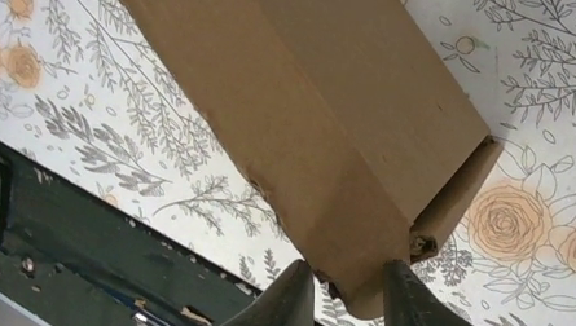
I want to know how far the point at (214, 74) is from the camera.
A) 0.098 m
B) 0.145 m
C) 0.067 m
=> B)
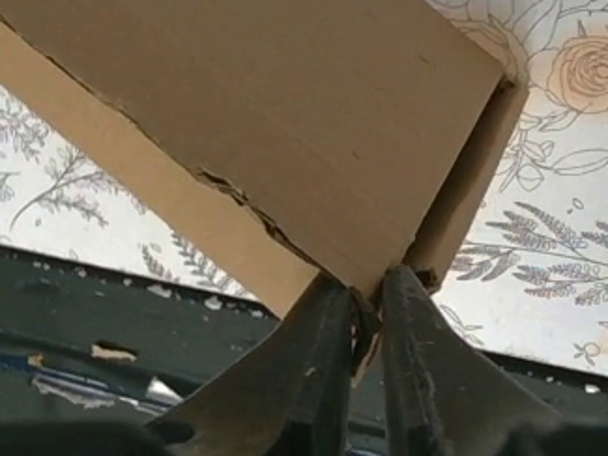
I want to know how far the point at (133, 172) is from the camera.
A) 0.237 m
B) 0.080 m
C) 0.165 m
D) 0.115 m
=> C)
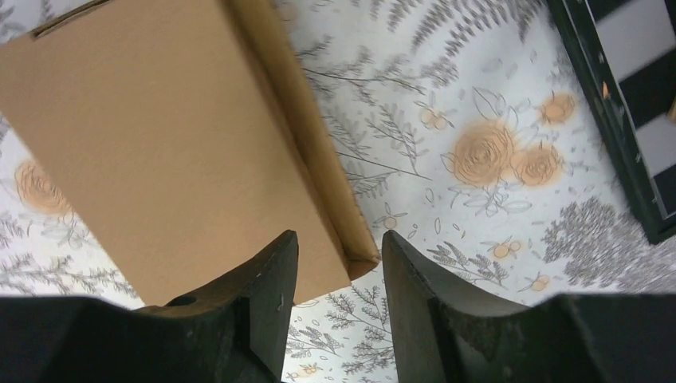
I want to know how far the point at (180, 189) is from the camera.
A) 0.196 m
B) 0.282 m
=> A)
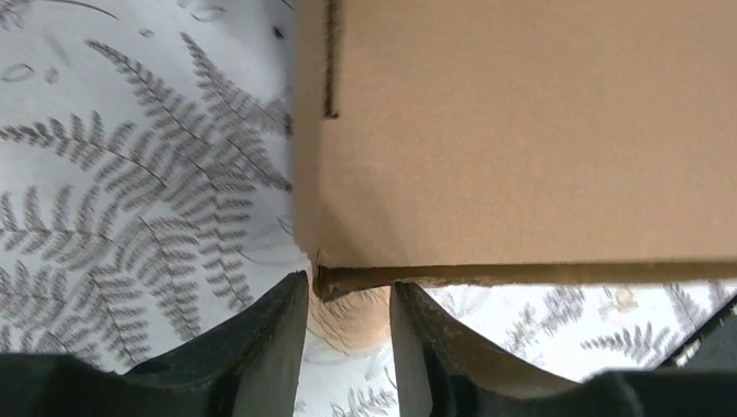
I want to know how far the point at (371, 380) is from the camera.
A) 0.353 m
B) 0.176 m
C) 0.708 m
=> B)
